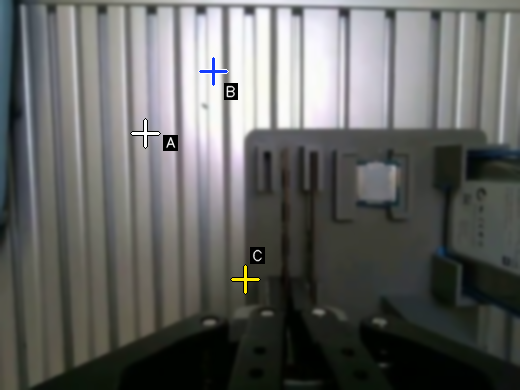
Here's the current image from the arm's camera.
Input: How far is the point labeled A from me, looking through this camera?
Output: 29 centimetres
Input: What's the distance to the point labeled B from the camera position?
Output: 29 centimetres
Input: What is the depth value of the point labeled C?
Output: 31 centimetres
